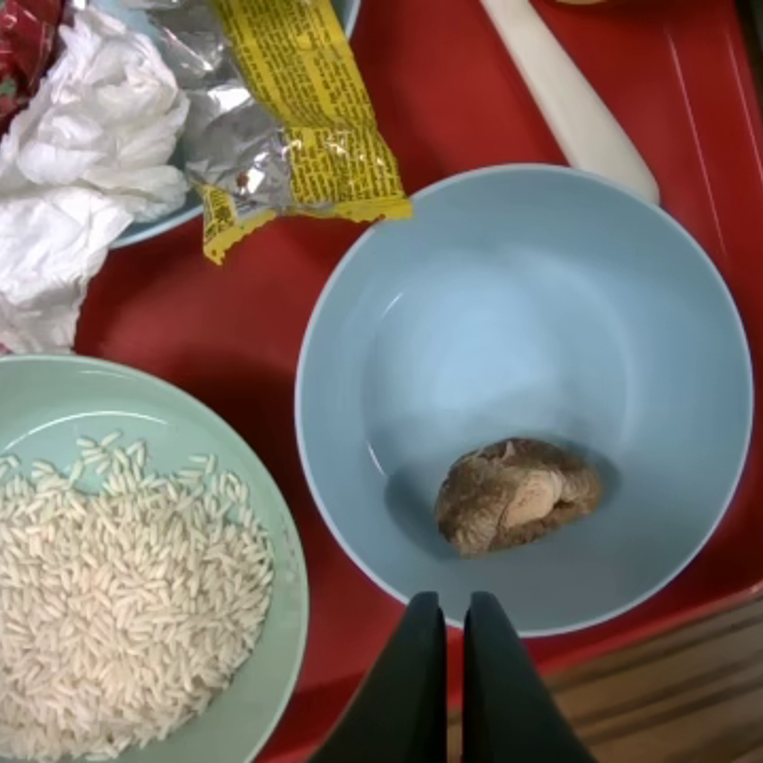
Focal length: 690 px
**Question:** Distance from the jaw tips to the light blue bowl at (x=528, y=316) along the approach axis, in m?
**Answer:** 0.136 m.

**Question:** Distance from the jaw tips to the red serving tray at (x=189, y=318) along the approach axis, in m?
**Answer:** 0.122 m.

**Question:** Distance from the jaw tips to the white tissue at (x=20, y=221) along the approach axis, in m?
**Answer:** 0.094 m.

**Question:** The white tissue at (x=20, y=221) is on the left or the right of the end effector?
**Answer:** Left.

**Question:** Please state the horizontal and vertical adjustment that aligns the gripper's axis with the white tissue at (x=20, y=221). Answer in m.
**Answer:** Left 0.106 m, up 0.035 m.

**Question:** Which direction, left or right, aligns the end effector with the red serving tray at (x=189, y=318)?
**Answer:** Left.

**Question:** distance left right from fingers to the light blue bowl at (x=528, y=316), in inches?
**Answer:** Right 0.9 in.

